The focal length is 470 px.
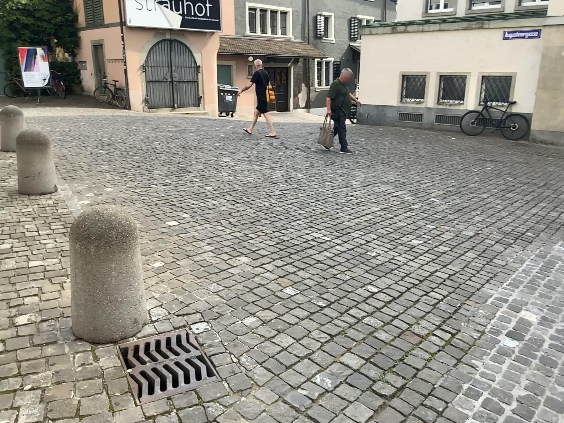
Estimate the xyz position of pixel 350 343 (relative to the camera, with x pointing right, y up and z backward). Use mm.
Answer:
(402, -727, -2586)

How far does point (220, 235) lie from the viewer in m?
4.11

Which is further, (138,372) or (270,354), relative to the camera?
(270,354)

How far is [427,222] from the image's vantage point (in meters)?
4.97

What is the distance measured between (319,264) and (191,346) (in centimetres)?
144

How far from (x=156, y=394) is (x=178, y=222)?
7.84ft

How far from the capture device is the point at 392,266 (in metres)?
3.73

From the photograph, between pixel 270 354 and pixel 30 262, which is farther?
pixel 30 262

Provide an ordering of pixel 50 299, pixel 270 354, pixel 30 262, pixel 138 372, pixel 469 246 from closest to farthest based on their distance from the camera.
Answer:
pixel 138 372, pixel 270 354, pixel 50 299, pixel 30 262, pixel 469 246

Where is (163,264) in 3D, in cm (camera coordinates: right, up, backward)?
(-84, -38, -343)

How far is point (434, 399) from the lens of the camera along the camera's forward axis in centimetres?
220

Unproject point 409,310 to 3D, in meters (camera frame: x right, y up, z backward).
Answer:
(0.86, -0.64, -3.04)

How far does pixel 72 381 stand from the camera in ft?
7.02

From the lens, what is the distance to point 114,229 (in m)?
2.37

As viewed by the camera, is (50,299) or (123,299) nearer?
(123,299)

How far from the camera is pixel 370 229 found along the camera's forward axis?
15.2 feet

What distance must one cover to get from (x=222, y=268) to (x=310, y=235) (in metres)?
1.14

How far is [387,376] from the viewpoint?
7.66 ft

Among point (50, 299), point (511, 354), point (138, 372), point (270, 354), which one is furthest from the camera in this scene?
point (50, 299)

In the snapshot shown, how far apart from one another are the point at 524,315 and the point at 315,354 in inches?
63.1

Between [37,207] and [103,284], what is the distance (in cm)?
273

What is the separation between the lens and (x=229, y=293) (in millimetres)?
3062

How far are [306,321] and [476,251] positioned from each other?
7.23 feet
